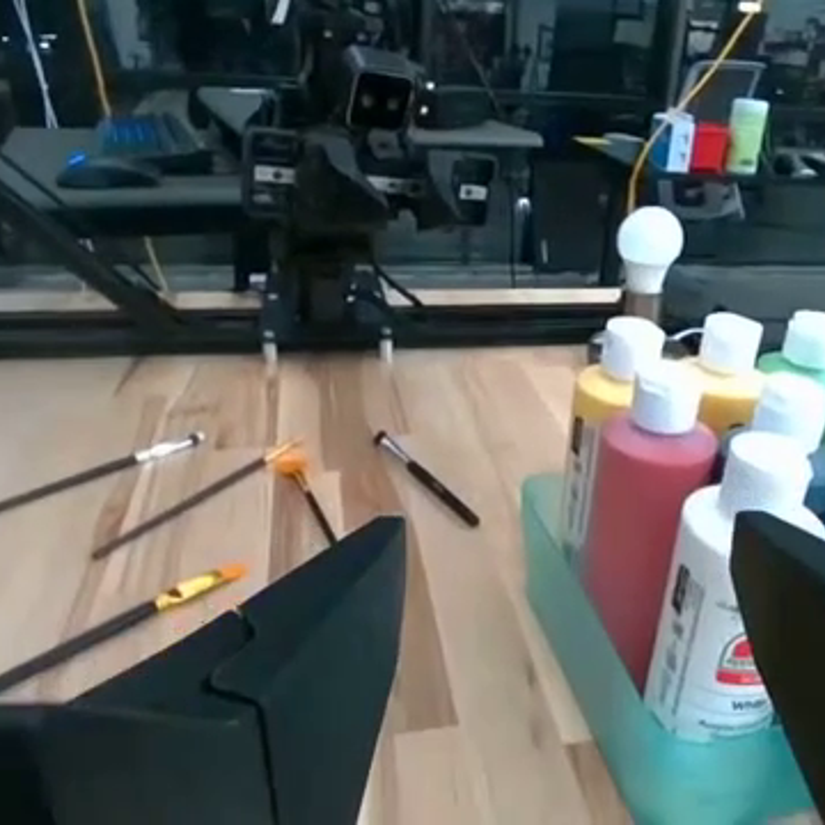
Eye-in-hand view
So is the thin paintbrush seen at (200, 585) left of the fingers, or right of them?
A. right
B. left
B
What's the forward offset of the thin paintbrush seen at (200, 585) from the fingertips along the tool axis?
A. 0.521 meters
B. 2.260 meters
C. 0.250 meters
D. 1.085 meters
C
